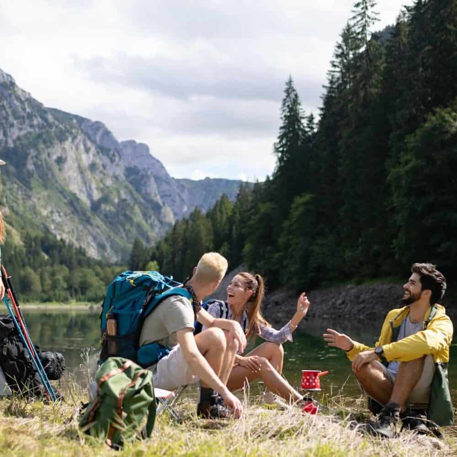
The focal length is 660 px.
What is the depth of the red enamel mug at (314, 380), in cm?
569.5
